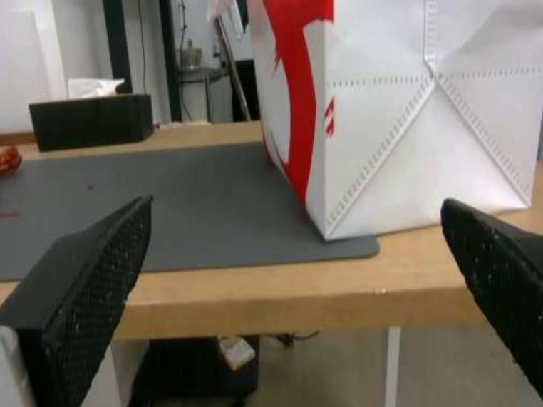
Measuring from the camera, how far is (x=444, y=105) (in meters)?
0.284

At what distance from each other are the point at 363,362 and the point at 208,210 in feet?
3.755

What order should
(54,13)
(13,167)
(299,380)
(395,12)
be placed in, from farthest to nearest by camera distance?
1. (299,380)
2. (54,13)
3. (13,167)
4. (395,12)

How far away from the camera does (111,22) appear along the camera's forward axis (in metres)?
0.958

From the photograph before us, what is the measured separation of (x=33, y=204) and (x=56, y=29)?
0.588 meters

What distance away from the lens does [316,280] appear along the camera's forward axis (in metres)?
0.246

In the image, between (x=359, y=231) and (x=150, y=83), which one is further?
(x=150, y=83)

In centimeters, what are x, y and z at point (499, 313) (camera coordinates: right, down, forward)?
(6.2, 2.2, 9.4)

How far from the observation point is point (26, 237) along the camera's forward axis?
1.111 feet

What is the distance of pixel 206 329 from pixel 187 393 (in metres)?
1.072

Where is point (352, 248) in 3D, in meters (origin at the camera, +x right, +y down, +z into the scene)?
(0.064, 0.027, 0.276)

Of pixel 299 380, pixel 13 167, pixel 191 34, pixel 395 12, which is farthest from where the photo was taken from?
pixel 191 34

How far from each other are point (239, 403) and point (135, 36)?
3.287 feet

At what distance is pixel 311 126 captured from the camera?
287mm

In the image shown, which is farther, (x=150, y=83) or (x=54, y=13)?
(x=150, y=83)

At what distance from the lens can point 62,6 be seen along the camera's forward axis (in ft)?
2.854

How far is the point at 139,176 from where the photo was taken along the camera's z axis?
1.614 feet

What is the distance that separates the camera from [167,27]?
1415 mm

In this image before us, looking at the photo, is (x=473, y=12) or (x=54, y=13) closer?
(x=473, y=12)

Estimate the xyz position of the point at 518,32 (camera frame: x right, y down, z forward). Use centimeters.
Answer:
(20.2, -10.5, 27.9)

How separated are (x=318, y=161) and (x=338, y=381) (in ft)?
3.689

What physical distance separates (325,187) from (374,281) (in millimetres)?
67

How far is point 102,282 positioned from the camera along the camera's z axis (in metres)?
0.084
